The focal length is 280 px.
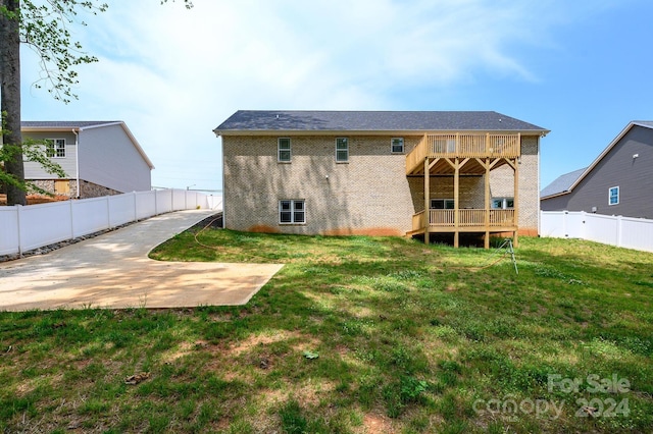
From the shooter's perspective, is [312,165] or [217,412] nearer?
[217,412]

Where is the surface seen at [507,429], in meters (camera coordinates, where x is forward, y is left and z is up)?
(2.33, -1.53, -1.79)

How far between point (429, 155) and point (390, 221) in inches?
170

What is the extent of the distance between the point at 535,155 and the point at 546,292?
42.1 feet

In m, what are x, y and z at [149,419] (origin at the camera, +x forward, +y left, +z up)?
(2.29, 1.46, -1.68)

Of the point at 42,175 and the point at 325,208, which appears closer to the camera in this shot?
the point at 325,208

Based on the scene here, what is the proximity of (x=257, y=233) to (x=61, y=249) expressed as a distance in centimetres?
771

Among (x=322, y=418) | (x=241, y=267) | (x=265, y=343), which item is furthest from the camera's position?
(x=241, y=267)

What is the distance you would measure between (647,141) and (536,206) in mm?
8229

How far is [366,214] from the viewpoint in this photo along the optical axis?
15.6 m

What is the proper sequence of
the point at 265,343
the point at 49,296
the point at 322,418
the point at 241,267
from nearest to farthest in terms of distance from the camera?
the point at 322,418 → the point at 265,343 → the point at 49,296 → the point at 241,267

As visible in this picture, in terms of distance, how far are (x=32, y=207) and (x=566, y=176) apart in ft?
124

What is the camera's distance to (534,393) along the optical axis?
279 cm

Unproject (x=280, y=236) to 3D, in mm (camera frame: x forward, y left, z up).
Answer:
(14359, 2408, -1032)

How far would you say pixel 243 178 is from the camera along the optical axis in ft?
50.7

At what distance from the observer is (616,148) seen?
18.8 meters

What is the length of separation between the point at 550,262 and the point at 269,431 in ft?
36.7

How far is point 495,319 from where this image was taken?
456 centimetres

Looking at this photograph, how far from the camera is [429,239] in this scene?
46.6 feet

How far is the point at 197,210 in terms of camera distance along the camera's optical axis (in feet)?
82.2

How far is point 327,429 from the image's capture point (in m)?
2.23

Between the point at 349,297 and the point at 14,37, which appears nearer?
the point at 349,297

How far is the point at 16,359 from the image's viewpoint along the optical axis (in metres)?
3.12
